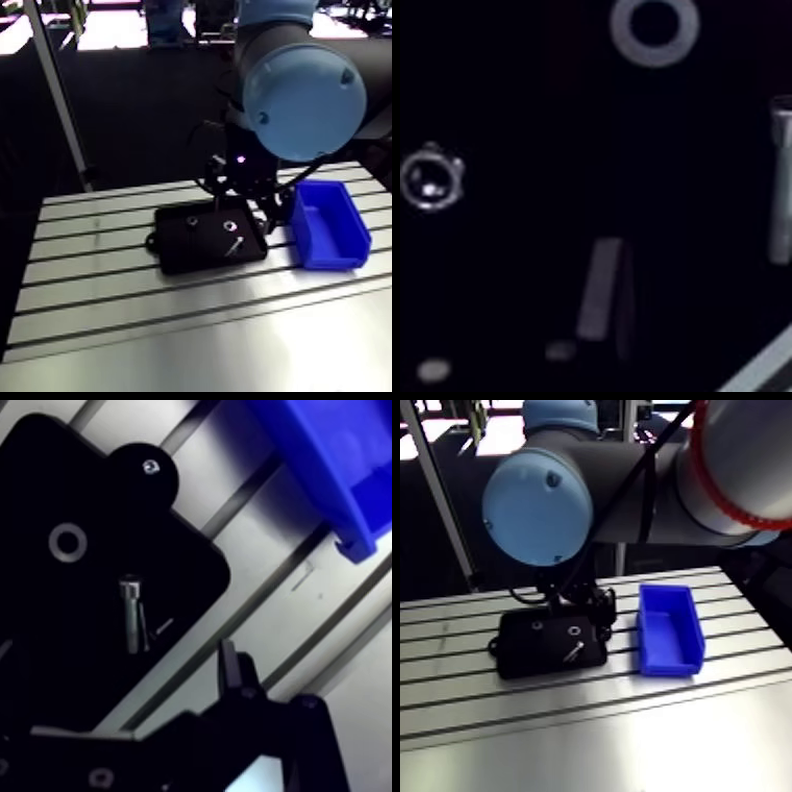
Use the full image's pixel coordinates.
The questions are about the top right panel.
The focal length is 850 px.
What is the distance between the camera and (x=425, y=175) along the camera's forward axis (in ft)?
0.784

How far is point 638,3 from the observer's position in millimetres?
218

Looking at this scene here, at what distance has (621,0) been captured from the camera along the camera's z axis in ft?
0.715

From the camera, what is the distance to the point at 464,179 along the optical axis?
240mm

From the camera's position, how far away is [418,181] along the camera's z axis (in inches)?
9.44
